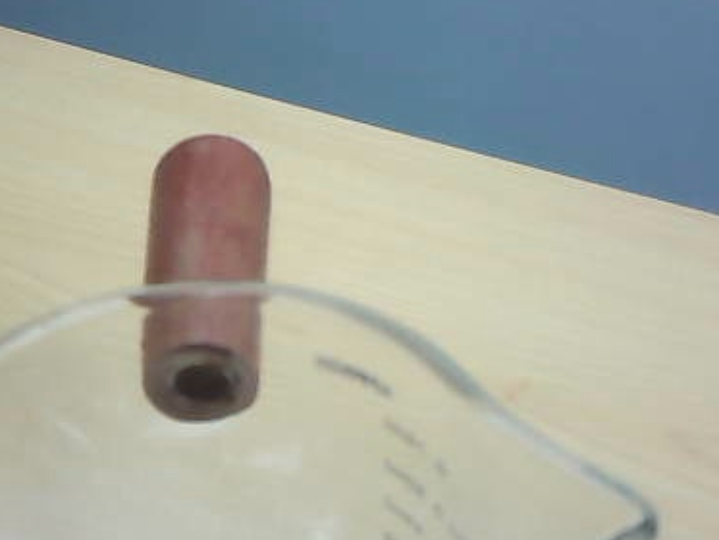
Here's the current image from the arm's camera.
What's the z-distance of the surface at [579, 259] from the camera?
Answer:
0.454 m.
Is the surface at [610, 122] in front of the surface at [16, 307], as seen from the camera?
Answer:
No.
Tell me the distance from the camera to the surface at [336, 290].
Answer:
0.404 m.
